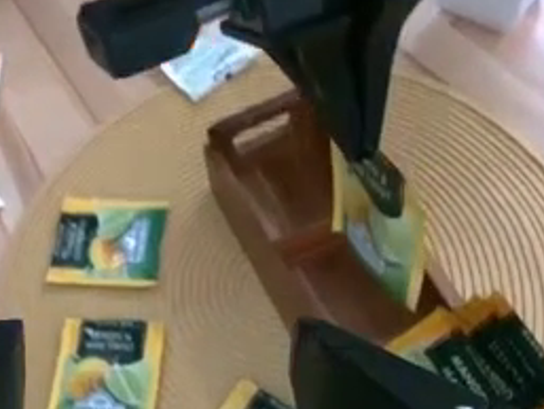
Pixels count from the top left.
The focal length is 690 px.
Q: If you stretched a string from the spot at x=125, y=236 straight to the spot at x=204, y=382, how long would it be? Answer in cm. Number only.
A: 11.3
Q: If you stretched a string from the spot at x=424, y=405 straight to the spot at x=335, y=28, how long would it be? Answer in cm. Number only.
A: 20.3
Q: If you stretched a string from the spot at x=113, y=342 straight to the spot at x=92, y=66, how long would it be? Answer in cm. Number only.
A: 24.0
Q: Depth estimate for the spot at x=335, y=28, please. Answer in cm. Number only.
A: 26.7
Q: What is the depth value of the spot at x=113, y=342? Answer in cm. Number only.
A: 41.6
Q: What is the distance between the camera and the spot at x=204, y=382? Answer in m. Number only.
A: 0.408
